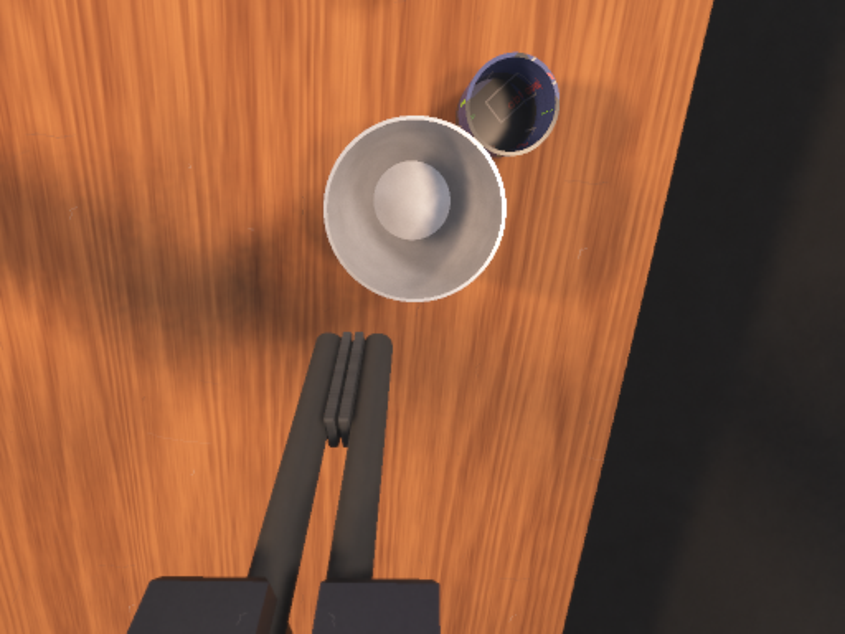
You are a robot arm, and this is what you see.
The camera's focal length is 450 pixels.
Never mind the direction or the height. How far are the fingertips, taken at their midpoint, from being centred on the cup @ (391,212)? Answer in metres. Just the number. 0.03
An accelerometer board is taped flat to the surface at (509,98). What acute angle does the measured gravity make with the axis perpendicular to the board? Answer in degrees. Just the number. 0
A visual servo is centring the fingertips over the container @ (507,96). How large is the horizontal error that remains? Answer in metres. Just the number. 0.11
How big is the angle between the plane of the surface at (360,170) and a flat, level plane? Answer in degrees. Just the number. 79
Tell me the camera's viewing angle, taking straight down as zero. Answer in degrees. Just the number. 18
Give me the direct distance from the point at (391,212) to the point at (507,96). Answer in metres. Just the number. 0.11
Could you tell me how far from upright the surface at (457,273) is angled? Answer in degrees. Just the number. 4
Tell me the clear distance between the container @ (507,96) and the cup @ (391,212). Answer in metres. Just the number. 0.01
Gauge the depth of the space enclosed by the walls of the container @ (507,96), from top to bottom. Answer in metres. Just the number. 0.06
